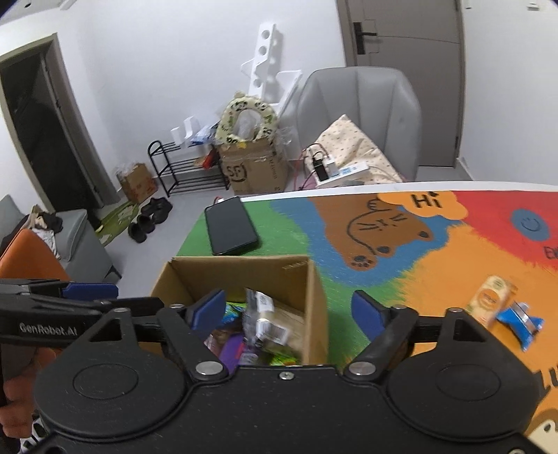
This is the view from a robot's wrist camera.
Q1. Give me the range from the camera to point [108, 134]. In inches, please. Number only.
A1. 81.0

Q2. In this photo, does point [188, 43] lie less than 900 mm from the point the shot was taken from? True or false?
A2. false

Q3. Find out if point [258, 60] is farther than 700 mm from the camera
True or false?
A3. true

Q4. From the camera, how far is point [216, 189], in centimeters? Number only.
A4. 213.3

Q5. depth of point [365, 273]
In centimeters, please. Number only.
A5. 33.7

